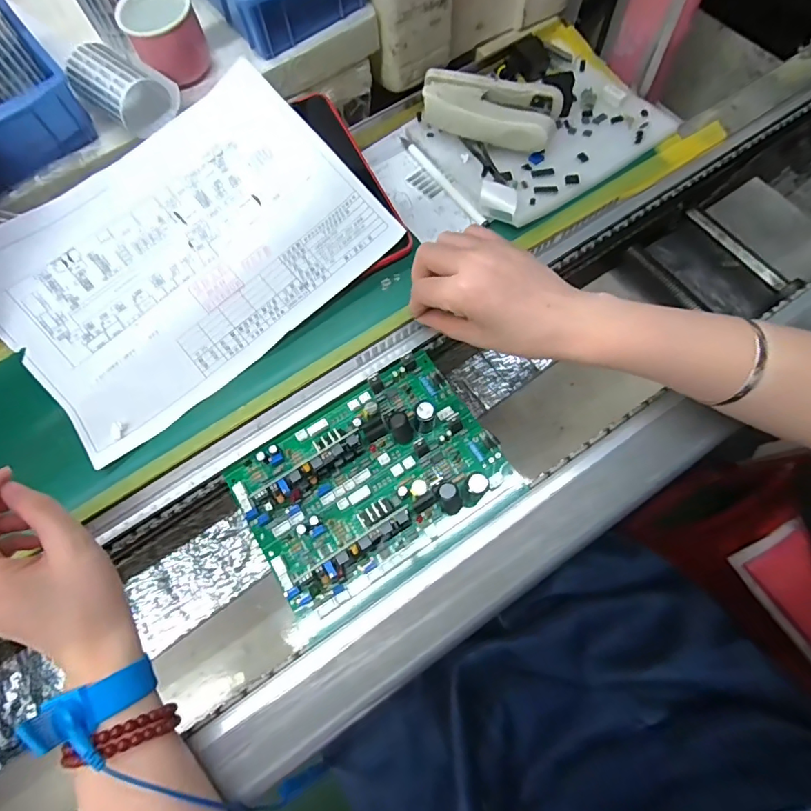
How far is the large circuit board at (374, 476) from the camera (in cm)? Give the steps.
Opposite edges: (266, 559), (471, 412)
Real span across the line of sight ≈ 17.6 cm
Apparent span = √((471 - 266)² + (559 - 412)²) = 252 px
Focal length ≈ 480 px
Depth = focal length · real span / apparent span = 480 · 17.6 / 252 = 33.5 cm
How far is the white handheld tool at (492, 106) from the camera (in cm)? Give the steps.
Opposite edges: (421, 92), (561, 112)
Real span across the line of sight ≈ 12.1 cm
Apparent span = √((561 - 421)² + (112 - 92)²) = 141 px
Depth = focal length · real span / apparent span = 480 · 12.1 / 141 = 41.2 cm
